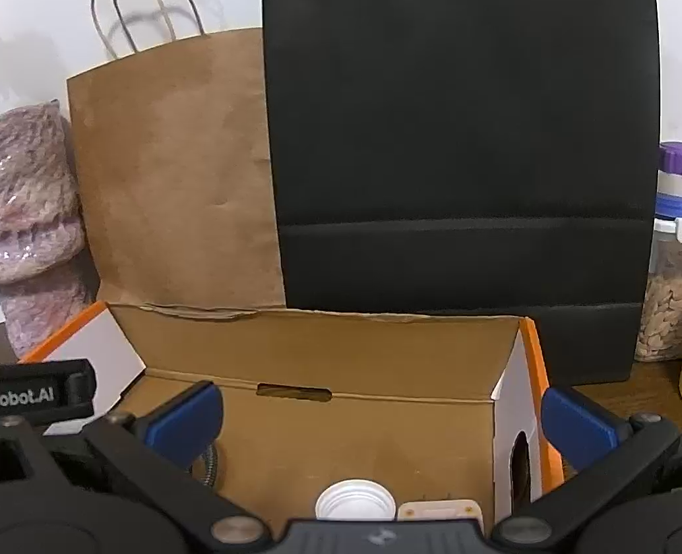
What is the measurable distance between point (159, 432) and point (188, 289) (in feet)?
1.027

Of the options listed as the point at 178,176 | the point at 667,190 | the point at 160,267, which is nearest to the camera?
the point at 667,190

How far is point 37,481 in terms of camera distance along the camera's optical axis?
0.060 meters

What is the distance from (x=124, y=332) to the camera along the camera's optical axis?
1.272 feet

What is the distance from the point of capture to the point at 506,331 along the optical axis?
0.989ft

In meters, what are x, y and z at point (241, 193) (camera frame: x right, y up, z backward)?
(-0.077, 0.064, -0.369)

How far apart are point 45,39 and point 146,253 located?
0.272 m

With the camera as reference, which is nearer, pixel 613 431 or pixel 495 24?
pixel 613 431

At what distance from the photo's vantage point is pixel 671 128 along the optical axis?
1.175 feet

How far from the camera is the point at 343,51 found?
280mm

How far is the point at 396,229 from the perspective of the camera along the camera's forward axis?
31.5cm

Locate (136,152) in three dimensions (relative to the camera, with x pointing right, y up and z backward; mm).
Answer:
(-174, 103, -378)

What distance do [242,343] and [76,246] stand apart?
20.5 centimetres

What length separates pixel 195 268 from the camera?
39.1 cm

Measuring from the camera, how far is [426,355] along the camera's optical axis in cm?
32.4

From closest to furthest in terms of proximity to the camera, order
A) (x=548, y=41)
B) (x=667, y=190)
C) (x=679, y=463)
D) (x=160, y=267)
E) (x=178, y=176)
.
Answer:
(x=679, y=463) < (x=548, y=41) < (x=667, y=190) < (x=178, y=176) < (x=160, y=267)

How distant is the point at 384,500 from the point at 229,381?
0.180m

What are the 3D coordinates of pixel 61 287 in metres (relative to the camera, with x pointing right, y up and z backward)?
(-0.273, -0.011, -0.423)

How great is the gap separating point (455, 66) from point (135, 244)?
0.300 m

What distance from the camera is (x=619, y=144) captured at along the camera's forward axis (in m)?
0.266

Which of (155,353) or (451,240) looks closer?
(451,240)

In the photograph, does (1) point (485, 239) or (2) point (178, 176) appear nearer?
(1) point (485, 239)

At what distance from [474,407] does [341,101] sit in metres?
0.223
